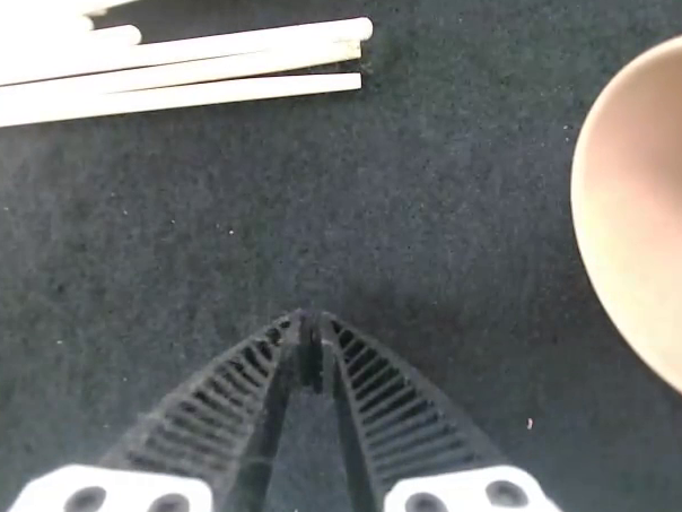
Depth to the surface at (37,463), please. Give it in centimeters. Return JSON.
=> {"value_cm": 13.9}
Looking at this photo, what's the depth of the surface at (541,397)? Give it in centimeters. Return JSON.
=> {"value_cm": 13.6}
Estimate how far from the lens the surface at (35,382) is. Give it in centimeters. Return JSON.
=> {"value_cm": 14.1}
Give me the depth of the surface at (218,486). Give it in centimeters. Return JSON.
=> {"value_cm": 7.9}
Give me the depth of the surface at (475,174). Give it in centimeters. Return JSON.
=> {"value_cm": 14.2}
